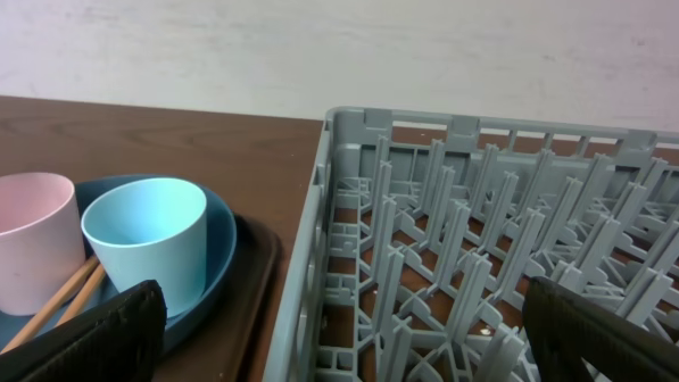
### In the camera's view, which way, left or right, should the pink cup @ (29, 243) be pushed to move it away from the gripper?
Left

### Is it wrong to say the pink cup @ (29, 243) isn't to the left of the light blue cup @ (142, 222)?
Yes

